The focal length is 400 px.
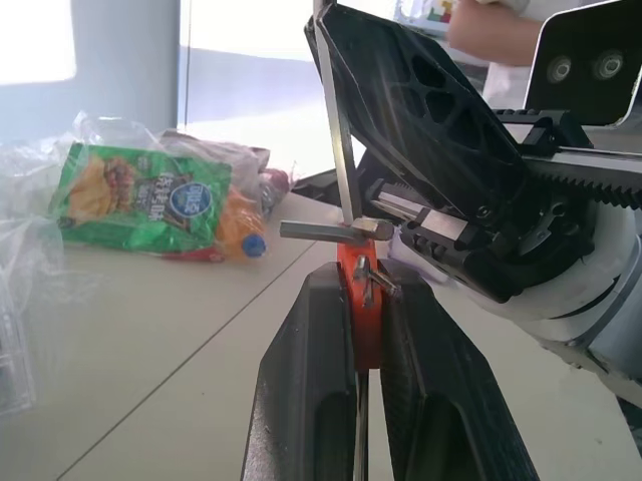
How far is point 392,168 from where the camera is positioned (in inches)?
4.16

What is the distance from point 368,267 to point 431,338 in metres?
0.022

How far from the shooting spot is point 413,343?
66 millimetres

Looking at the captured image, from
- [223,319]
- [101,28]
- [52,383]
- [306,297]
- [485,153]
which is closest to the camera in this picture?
[306,297]

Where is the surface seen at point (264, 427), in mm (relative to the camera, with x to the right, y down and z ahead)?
(-8, 27, 57)

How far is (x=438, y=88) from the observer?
92 millimetres

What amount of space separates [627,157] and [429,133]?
0.052 meters

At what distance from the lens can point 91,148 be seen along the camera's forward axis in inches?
20.04

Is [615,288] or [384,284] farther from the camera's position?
[615,288]

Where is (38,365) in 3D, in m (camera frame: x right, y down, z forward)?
(-0.203, 0.088, 0.284)

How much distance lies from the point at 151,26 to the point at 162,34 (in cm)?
3.3

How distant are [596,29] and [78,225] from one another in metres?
0.498

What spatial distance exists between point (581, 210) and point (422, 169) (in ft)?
0.188

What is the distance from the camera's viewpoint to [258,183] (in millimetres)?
580

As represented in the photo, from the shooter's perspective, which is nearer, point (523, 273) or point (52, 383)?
point (523, 273)

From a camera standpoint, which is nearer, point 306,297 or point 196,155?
point 306,297

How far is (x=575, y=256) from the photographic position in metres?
0.126

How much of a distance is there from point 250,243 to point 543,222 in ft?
1.294

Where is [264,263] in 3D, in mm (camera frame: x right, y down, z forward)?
(-71, 24, 506)

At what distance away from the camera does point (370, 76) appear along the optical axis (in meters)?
0.087

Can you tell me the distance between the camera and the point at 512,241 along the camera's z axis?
4.65 inches

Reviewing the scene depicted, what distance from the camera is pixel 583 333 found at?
0.155 metres

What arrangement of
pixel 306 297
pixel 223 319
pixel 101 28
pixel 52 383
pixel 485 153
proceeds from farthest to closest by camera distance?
pixel 101 28 → pixel 223 319 → pixel 52 383 → pixel 485 153 → pixel 306 297
